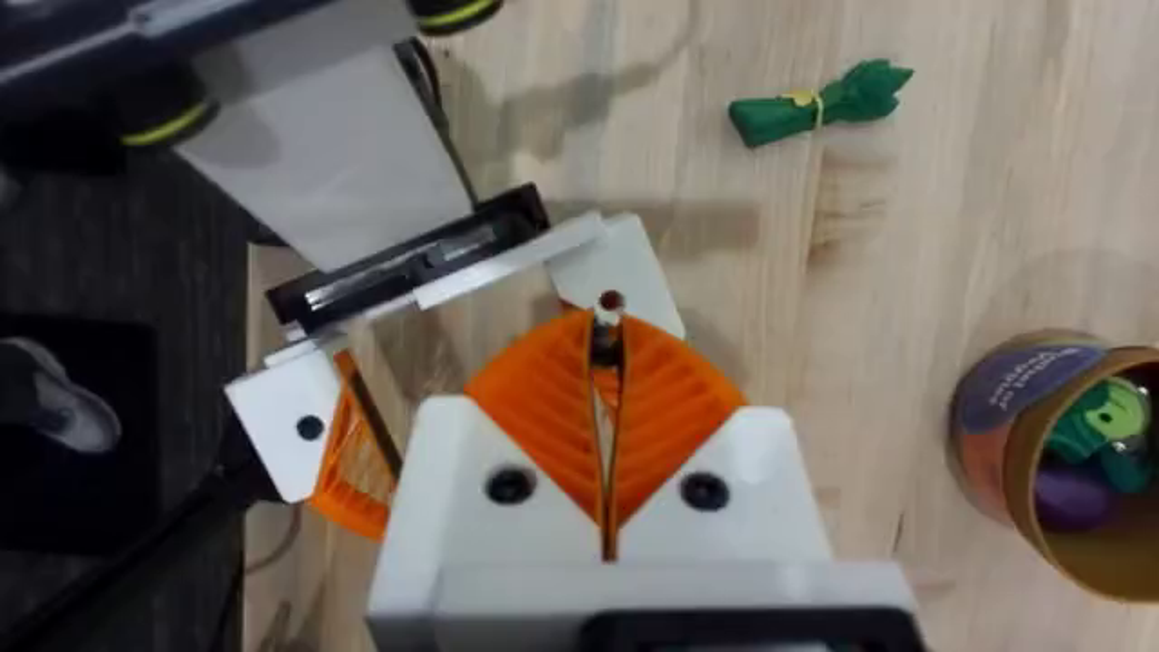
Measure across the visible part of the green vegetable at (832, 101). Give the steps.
Physical size ~ 10.3 cm
Edges: (737, 131), (911, 77)
Size in the image = sqrt((911 - 737)**2 + (131 - 77)**2) = 182 px
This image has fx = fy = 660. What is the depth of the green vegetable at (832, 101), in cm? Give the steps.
Distance from the camera = focal length * physical size / size in the image = 660 * 10.3 / 182 = 37.4 cm
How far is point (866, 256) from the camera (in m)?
0.43
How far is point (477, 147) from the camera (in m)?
0.42
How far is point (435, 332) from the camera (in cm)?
43.4
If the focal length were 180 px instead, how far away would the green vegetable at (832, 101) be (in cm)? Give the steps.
Distance from the camera = focal length * physical size / size in the image = 180 * 10.3 / 182 = 10.2 cm
